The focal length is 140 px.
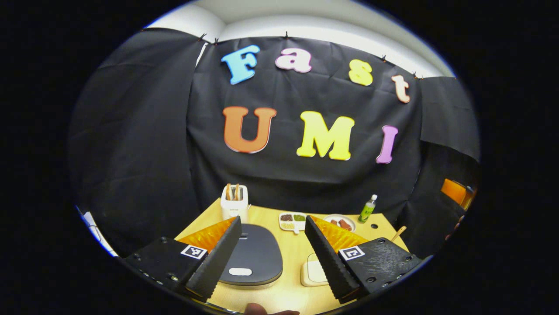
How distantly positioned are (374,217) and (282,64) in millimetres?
1225

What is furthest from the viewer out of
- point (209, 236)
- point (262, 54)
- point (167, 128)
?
point (262, 54)

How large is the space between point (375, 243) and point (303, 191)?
2.607 ft

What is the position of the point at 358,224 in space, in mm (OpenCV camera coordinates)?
(447, 409, 602)

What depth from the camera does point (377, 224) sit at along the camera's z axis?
0.581 metres

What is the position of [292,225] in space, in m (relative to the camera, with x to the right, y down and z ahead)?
(0.067, 0.359, 0.606)

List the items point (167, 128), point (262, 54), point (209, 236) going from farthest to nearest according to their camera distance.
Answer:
point (262, 54), point (167, 128), point (209, 236)

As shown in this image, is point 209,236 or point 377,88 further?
point 377,88

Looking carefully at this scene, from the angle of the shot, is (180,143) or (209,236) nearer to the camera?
(209,236)

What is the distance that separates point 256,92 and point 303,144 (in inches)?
17.92

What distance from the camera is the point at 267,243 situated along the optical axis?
1.103 ft

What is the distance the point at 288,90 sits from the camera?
0.723 meters

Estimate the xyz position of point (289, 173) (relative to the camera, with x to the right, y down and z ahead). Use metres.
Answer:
(0.067, 0.089, 0.821)

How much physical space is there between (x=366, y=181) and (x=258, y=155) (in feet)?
2.346

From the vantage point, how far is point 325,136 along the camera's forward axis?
30.12 inches

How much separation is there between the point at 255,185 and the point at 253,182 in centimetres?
2.5

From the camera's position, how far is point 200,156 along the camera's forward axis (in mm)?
824

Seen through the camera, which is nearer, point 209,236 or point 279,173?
point 209,236

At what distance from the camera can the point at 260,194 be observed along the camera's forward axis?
0.850 m

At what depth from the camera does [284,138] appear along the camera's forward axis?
2.577 feet

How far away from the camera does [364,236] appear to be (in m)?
0.502

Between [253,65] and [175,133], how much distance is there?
0.686m

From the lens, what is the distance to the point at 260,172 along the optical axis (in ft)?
2.695
